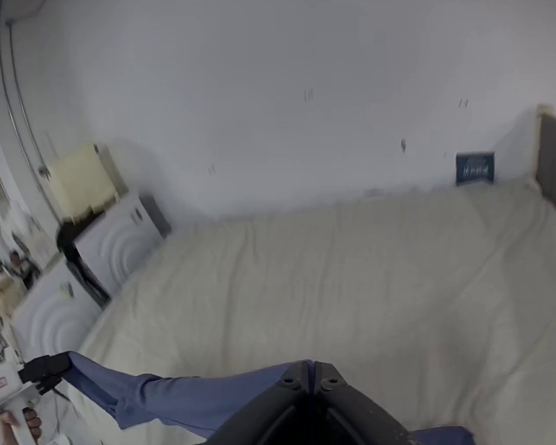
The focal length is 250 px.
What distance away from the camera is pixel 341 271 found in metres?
0.672

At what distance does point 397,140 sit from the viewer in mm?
918

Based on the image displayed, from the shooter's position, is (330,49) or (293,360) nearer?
(293,360)

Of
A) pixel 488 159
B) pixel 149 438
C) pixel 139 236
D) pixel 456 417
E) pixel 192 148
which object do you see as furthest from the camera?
pixel 139 236

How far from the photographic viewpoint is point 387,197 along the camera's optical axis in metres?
0.941

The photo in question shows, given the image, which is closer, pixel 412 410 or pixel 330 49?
pixel 412 410

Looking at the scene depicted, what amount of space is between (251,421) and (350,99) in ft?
3.467

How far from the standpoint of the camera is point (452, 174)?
0.882 meters

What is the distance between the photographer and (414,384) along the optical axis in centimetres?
34.0

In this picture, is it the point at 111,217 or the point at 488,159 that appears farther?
the point at 111,217

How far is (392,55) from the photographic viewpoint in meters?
0.746

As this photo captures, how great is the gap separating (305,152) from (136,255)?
3.943 ft

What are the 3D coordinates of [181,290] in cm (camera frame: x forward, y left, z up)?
(90.3, 37.8, -25.0)

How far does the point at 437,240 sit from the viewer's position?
2.041 feet

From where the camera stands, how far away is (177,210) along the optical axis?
5.426ft

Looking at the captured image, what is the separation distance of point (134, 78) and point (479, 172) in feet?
6.057

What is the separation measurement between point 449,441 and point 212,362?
1.821ft

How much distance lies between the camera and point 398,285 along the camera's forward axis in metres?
0.548

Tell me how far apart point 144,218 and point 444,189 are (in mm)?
1726

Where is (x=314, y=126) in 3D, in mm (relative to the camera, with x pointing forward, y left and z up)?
(1028, -147, 414)

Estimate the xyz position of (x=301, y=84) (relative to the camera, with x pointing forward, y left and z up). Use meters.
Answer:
(0.948, -0.077, 0.576)

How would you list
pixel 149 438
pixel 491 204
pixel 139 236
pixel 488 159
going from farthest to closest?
pixel 139 236, pixel 488 159, pixel 491 204, pixel 149 438

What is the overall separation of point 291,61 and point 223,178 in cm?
70.2
